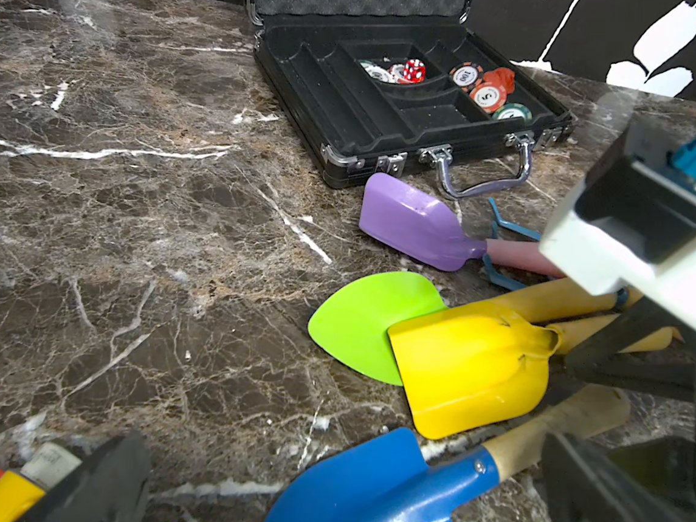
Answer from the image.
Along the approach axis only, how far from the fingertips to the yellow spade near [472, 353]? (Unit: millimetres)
Around 115 millimetres.
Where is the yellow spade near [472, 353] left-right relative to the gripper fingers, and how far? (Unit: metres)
Right by 0.075 metres.
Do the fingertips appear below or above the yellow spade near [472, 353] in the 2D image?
Below.
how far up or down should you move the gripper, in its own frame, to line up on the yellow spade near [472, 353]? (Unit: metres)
Down by 0.083 metres.
